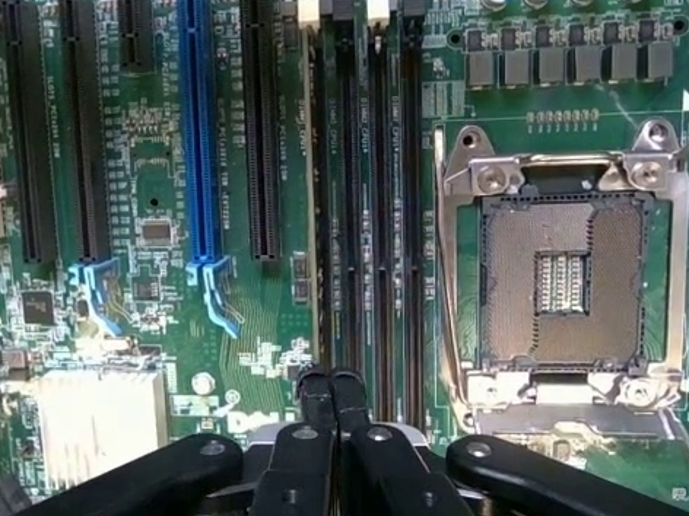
From the image, the width of the open processor socket at (568,270) is estimated at 0.077 meters.
From where the picture was taken, the open processor socket at (568,270) is about 0.184 meters away.
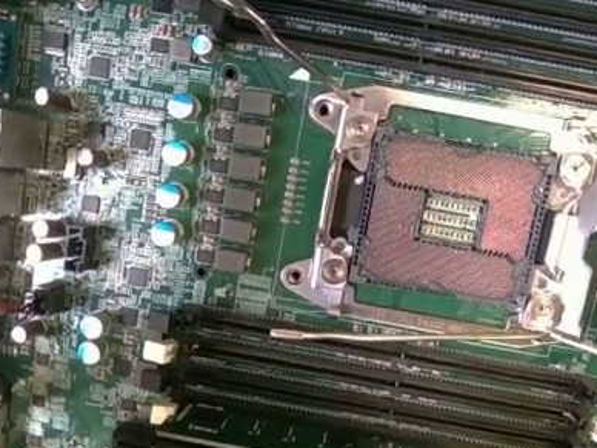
From the image, the width of the empty processor socket at (453,213) is estimated at 0.058 meters.
From where the picture was taken, the empty processor socket at (453,213) is about 0.200 meters away.
